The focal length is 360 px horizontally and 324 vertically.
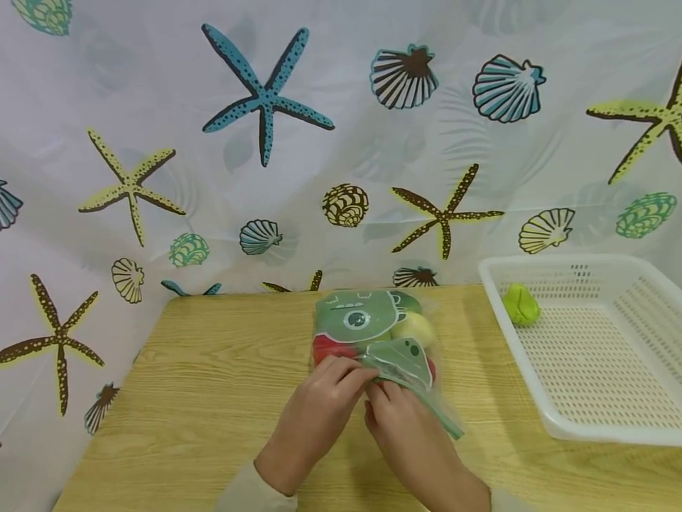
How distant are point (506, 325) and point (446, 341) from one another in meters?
0.13

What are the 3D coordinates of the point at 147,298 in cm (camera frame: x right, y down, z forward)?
(-40.3, 9.8, 70.5)

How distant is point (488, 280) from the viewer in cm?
62.9

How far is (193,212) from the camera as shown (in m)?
0.65

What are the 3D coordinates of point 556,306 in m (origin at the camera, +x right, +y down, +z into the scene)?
(0.382, 0.100, 0.686)

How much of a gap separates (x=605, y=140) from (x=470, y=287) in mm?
346

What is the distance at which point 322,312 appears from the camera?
25.70 inches

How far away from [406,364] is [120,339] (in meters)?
0.50

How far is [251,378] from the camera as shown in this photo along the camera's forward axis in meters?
0.61

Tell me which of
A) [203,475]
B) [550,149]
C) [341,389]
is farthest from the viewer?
[550,149]

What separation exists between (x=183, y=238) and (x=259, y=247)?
0.16 metres

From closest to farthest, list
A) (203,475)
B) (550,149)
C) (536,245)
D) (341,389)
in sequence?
(341,389) < (203,475) < (550,149) < (536,245)

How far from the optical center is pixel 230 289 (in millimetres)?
792

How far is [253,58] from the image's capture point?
18.71 inches

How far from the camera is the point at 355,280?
30.58 inches

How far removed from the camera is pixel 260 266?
74.5cm

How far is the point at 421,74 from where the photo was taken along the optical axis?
492mm

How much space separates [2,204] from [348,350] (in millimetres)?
531

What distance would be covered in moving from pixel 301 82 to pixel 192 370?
0.57m

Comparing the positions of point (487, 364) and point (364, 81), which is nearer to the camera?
point (364, 81)

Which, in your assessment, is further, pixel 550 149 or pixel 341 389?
pixel 550 149

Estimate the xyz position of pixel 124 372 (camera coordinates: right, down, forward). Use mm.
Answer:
(-405, 242, 630)

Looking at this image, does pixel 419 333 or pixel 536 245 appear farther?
pixel 536 245
